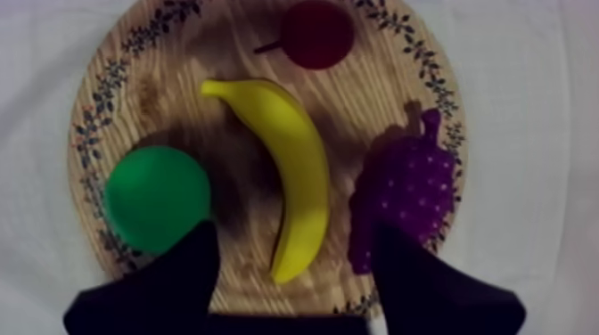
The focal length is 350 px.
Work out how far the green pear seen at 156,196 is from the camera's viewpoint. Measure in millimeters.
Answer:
174 mm
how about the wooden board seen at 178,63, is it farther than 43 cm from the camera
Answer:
no
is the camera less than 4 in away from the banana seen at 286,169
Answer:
no
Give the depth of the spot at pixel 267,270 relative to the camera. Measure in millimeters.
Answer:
248 mm
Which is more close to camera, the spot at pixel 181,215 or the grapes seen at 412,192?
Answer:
the spot at pixel 181,215
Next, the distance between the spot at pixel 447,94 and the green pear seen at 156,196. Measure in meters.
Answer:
0.23 m
